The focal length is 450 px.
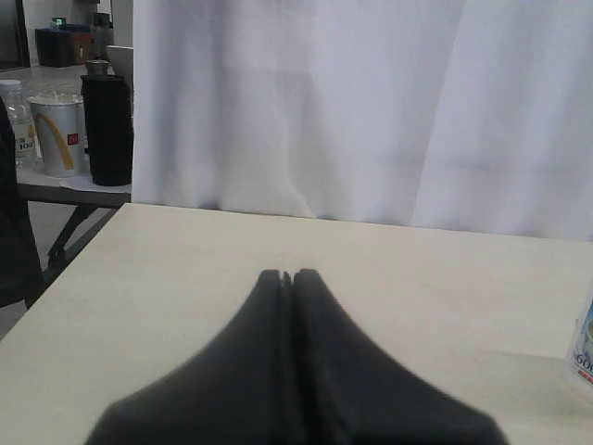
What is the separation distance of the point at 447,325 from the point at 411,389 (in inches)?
18.09

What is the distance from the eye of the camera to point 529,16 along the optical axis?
0.60m

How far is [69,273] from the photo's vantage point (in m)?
0.52

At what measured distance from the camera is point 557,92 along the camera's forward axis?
642 millimetres

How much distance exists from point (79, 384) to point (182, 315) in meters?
0.12

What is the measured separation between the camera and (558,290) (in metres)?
0.57

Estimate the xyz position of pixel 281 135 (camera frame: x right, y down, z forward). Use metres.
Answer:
(-0.020, -0.096, 0.658)

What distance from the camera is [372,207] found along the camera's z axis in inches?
27.84

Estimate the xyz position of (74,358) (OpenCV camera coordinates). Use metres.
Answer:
(-0.190, 0.135, 0.398)

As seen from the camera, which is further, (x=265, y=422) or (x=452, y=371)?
(x=452, y=371)

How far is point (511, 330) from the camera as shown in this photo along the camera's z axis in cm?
49.1

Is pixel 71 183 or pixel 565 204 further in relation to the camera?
pixel 71 183

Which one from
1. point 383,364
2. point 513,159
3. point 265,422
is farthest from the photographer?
point 513,159

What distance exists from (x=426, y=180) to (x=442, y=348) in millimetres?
300

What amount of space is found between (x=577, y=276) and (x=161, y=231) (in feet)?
1.85

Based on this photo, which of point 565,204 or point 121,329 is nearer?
point 121,329

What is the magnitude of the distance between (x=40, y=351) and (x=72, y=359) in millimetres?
31

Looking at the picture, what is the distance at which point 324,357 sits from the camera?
0.246ft

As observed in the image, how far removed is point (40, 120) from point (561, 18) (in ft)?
2.62

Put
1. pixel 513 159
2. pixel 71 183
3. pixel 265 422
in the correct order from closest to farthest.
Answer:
pixel 265 422, pixel 513 159, pixel 71 183

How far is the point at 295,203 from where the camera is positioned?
0.70 m

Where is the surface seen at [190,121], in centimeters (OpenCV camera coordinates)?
(-14.9, -11.4, 65.1)

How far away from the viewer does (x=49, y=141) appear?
0.78 meters
